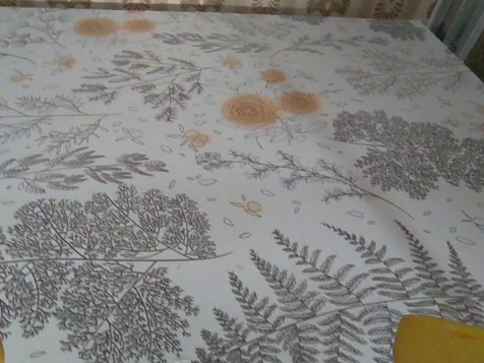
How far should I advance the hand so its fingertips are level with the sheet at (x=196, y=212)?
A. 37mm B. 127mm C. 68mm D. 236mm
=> B
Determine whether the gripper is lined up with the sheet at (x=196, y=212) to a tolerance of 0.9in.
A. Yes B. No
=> B
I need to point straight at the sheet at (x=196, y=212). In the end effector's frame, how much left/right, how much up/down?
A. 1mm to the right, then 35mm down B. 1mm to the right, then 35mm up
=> A
